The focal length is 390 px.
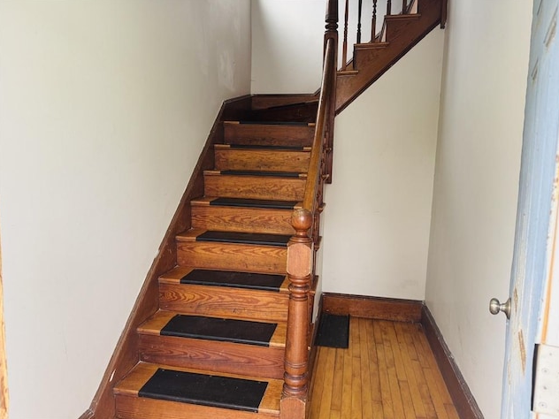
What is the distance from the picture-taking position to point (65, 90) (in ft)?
4.86

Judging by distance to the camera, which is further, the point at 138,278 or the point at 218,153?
the point at 218,153

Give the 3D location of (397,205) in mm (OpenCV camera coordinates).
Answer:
(945, -32, 3156)

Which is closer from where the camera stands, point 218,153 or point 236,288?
point 236,288

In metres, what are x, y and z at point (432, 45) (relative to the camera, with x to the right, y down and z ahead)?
(1.15, -1.23, 2.96)

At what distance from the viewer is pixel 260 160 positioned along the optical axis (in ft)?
10.2

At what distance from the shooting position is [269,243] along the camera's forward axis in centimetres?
245

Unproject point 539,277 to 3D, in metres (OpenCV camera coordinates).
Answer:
(0.43, 0.11, 0.64)

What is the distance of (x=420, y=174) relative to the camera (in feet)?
10.1

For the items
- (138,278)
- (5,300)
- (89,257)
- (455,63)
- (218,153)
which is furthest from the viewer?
(218,153)

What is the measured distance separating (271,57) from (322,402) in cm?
336

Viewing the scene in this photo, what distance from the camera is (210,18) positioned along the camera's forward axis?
295 cm

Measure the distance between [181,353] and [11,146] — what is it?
1310 millimetres

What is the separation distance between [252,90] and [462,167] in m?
2.62

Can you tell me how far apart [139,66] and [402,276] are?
96.8 inches

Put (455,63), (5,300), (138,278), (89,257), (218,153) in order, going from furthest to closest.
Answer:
(218,153) > (455,63) > (138,278) > (89,257) > (5,300)

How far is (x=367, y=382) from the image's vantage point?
2.35 metres

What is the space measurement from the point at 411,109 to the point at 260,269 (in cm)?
172

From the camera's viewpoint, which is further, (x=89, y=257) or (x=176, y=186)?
(x=176, y=186)

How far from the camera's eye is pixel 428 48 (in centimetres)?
297

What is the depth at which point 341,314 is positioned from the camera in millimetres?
3321

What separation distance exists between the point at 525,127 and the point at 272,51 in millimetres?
3661

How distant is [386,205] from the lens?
3172 millimetres
